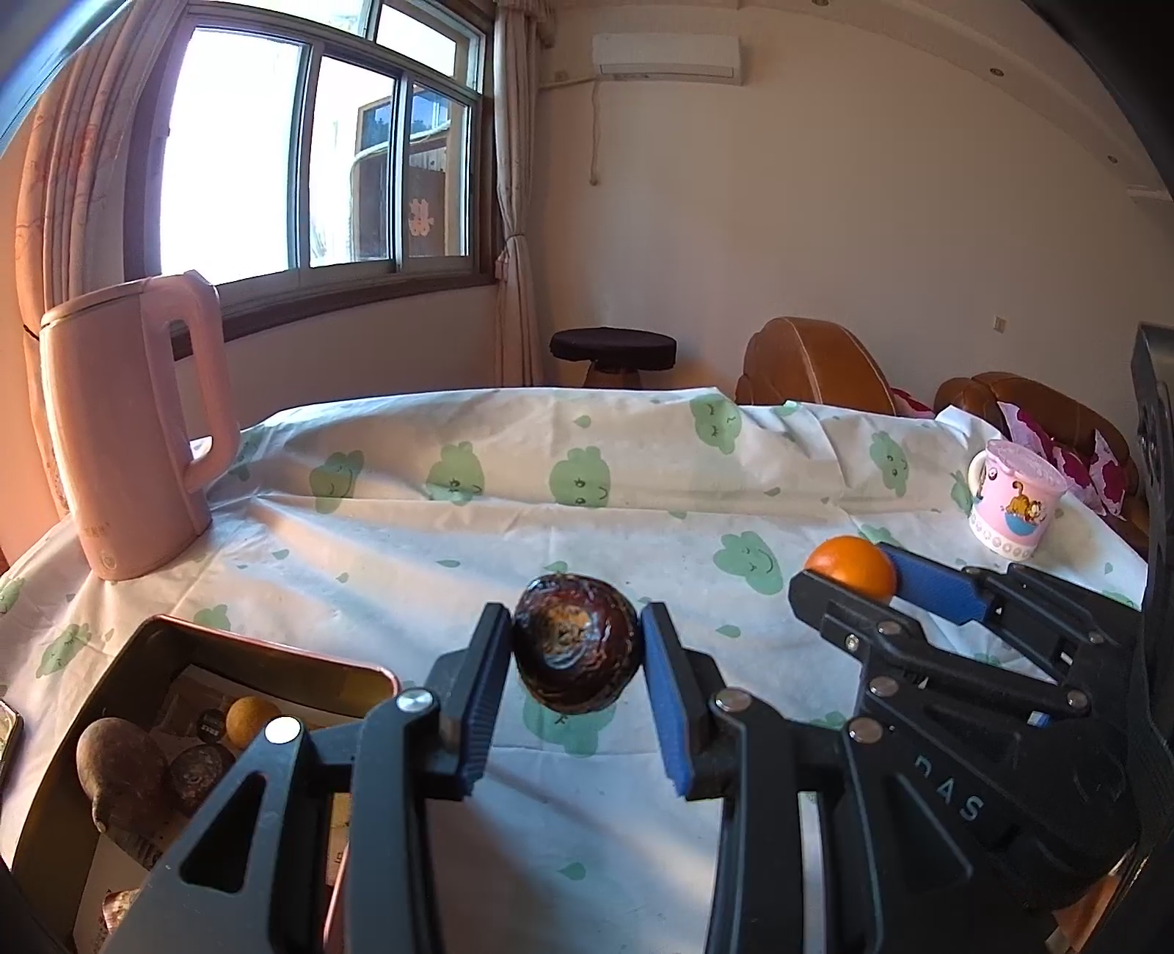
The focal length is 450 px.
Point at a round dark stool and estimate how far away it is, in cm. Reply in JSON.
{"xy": [617, 352], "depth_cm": 188.7}
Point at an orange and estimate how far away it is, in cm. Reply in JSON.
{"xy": [853, 561], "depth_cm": 13.0}
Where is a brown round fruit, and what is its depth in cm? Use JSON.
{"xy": [577, 634], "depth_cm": 11.2}
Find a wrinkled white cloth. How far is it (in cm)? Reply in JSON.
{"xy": [365, 531], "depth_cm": 27.2}
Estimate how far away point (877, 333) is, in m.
1.904
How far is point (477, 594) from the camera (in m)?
0.233
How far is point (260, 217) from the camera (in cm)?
86.5
